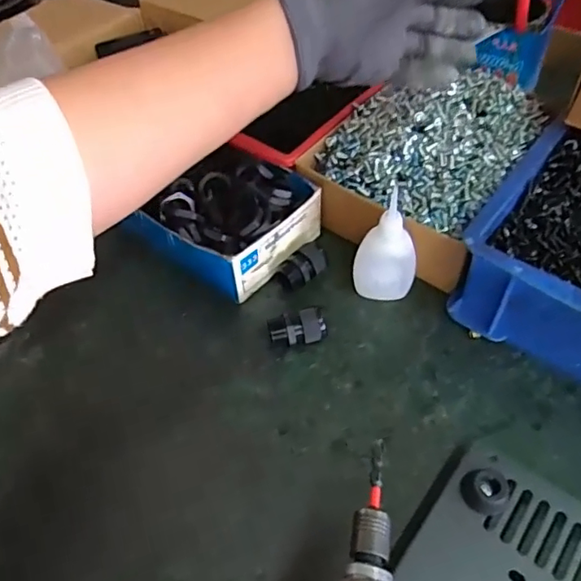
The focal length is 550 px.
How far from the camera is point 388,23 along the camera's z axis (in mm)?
337

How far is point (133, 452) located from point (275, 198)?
0.211m

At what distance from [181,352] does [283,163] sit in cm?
17.6

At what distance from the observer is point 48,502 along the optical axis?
13.27 inches

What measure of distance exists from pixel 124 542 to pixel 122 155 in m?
0.225

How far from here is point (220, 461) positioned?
352 mm

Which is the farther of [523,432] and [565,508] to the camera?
[523,432]

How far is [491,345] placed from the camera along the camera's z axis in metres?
0.398

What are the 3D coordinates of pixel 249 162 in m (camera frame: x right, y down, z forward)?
(-0.033, -0.104, 0.444)

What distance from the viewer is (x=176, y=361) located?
400mm

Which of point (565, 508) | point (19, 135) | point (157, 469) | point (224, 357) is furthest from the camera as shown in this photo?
point (224, 357)

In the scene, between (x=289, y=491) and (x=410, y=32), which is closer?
(x=289, y=491)

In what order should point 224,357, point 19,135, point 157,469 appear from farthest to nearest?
point 224,357 > point 157,469 > point 19,135

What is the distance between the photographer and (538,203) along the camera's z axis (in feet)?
1.294

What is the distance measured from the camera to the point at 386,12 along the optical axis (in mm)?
321

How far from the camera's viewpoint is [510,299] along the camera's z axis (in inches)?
14.24

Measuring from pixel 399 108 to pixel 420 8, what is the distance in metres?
0.109

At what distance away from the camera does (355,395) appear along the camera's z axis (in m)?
0.378

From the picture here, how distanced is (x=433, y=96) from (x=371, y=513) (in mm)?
367

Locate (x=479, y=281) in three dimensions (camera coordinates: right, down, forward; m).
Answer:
(0.129, -0.006, 0.372)

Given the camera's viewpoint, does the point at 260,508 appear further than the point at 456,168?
No

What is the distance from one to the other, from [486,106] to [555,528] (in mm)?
341

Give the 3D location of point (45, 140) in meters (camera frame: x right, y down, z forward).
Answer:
(-0.114, -0.070, 0.253)
